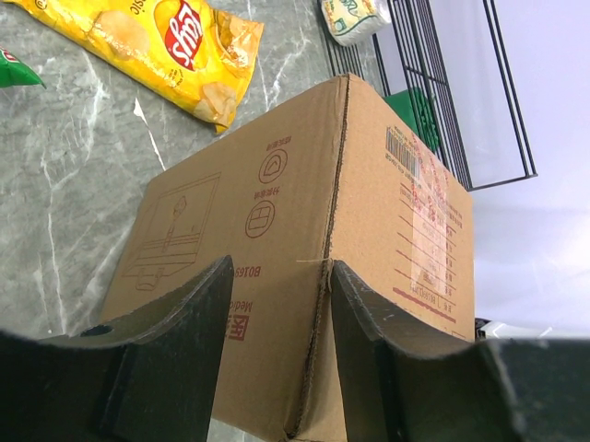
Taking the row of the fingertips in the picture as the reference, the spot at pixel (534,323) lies below it.
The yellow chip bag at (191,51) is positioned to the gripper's left.
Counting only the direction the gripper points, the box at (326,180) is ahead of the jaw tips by 4.1cm.
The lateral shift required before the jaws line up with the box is 2.1cm to the right.
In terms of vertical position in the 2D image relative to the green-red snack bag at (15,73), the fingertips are further down.
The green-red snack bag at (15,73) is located 24.2cm from the end effector's fingertips.
